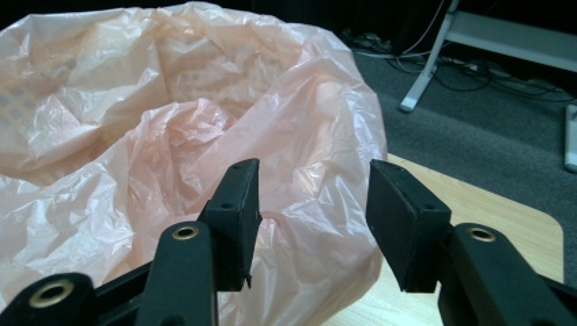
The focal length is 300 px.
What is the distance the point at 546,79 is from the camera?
66.37 inches

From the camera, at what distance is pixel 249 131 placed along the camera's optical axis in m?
0.227

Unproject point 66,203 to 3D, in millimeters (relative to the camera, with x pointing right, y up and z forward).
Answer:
(-107, -19, 142)

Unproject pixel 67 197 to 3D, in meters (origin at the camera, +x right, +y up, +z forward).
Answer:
(-0.108, -0.017, 0.143)

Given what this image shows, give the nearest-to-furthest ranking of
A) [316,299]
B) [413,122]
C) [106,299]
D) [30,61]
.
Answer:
[106,299] < [316,299] < [30,61] < [413,122]

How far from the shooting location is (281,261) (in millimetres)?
119

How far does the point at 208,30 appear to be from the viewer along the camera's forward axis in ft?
0.878

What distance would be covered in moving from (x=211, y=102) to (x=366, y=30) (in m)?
2.032

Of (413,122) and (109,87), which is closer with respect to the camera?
(109,87)

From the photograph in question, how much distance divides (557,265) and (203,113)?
47.1 cm

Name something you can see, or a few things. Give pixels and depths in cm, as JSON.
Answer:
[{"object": "crinkled pink plastic bag", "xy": [135, 136], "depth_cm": 21.7}]

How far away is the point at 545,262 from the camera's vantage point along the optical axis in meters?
0.378

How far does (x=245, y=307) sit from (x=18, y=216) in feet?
0.362

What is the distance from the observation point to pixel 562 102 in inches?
62.55

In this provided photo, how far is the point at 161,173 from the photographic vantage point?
9.86 inches

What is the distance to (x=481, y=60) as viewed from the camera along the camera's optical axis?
1791 millimetres

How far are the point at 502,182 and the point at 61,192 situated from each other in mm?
1512

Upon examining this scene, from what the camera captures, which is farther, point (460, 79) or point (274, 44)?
point (460, 79)
